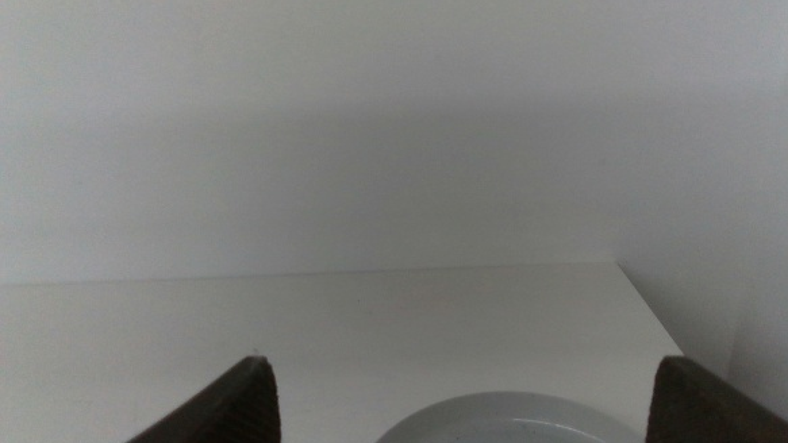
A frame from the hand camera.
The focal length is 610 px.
<question>Depth estimate for the light grey bowl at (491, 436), please. (in cm) Reply in plain English.</question>
<answer>Close to 39.8 centimetres.</answer>
<question>how much do we translate the arm in the plane normal to the approach direction to target the light grey bowl
(in cm) Reply in plain English.</question>
<answer>Shift 3.3 centimetres to the right and 18.4 centimetres down.</answer>
